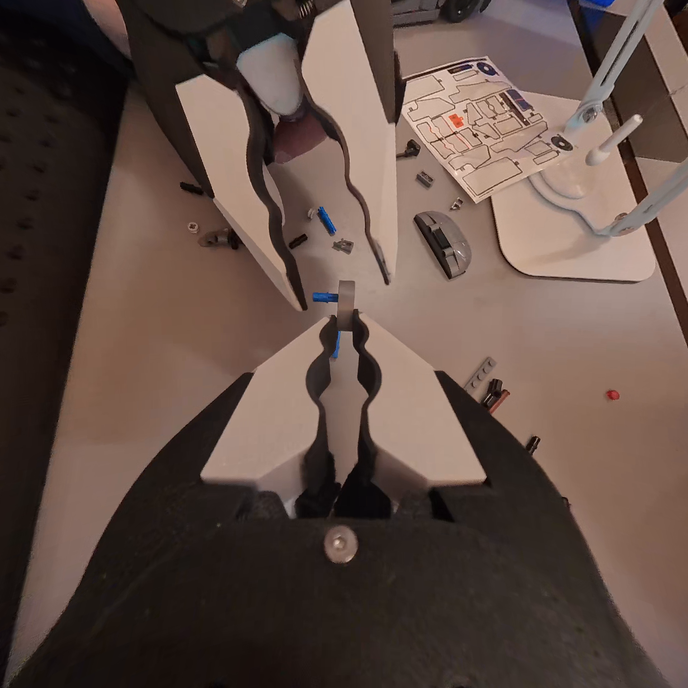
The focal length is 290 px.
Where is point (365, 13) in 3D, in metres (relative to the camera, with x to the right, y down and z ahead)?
(0.008, -0.119, 0.104)

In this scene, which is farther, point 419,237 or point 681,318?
point 681,318

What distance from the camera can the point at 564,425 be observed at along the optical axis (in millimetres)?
229

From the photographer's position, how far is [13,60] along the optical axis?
0.688 feet

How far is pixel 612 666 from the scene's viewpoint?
0.124ft

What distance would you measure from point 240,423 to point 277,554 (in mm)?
35

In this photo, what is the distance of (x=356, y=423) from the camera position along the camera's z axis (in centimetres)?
20.4

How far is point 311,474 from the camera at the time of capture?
2.85 inches

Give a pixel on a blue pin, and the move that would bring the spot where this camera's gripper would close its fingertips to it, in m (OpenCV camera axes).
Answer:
[324,296], offset (-0.011, -0.010, -0.002)

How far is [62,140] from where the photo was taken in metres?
0.202

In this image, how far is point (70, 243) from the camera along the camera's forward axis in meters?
0.192

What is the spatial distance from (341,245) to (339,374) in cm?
10.5

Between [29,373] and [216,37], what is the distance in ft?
0.642

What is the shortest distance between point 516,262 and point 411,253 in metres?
0.098

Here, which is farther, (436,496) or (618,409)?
(618,409)

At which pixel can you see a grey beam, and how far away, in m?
(346,311), 0.139 m

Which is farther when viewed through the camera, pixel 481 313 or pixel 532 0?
pixel 532 0

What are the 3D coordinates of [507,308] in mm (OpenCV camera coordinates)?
(142, -31, 250)

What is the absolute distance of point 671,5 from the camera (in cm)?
151.0
